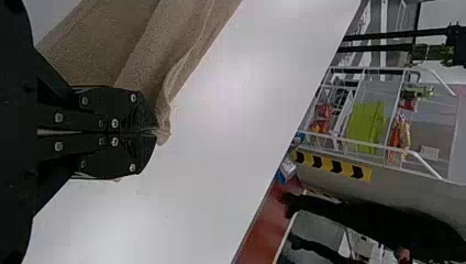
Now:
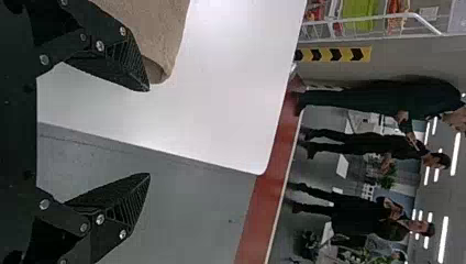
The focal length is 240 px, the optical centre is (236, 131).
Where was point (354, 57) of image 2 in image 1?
[354, 175]
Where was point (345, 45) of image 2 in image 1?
[347, 161]
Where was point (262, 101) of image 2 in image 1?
[218, 225]
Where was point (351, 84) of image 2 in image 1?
[350, 199]
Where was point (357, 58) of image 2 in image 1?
[358, 177]
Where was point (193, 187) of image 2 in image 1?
out of view
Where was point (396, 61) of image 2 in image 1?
[396, 190]
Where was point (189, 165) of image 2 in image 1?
hidden
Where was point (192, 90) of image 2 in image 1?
[114, 211]
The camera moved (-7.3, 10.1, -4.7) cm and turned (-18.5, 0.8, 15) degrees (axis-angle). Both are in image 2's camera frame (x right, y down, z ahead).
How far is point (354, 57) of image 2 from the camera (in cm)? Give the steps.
Same point in image 1: (354, 175)
Lens distortion: small
With the camera's turn undone = (354, 175) rotated by (18.5, -0.8, -15) degrees = (349, 66)
Shift in y = 66 - 57 = 9 px, too small to triangulate
Estimated depth ≈ 225.2 cm
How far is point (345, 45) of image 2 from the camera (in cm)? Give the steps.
Same point in image 1: (347, 161)
Lens distortion: small
With the camera's turn undone = (347, 161) rotated by (18.5, -0.8, -15) degrees = (340, 53)
Shift in y = 53 - 45 = 8 px, too small to triangulate
Estimated depth ≈ 217.8 cm
